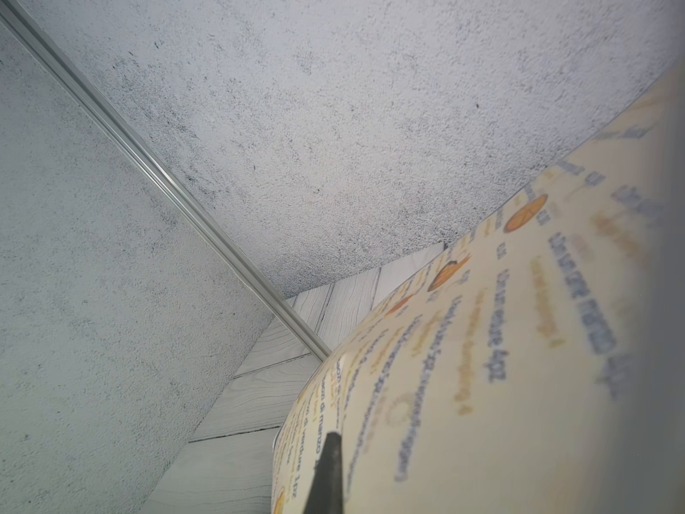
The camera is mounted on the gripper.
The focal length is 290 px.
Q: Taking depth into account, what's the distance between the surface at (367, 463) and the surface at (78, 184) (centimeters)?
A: Approx. 66.6 cm
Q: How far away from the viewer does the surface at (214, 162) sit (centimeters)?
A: Approx. 53.7 cm
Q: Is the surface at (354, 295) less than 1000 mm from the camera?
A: Yes
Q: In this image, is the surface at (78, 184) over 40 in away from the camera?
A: No
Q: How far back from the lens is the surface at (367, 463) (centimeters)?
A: Approx. 7.1 cm
